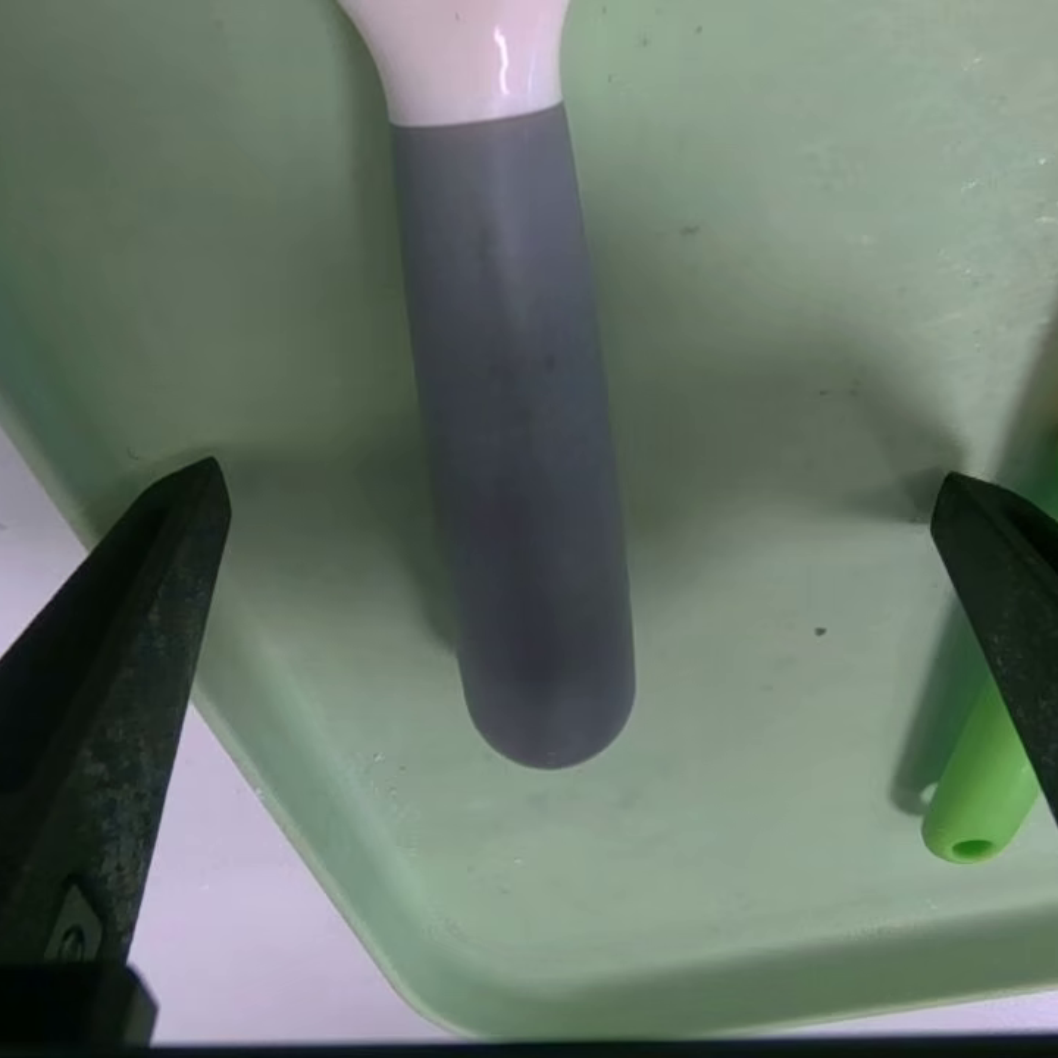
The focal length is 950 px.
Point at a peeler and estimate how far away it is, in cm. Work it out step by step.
Location: (516, 441)
Opposite edges: (417, 388), (605, 368)
Apparent span = √((605 - 417)² + (388 - 368)²) = 189 px
True span ≈ 2.1 cm
Distance from the camera = focal length × true span / apparent span = 950 × 2.1 / 189 = 10.6 cm
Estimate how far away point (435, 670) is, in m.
0.15
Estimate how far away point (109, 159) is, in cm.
10.7
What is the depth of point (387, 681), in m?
0.15
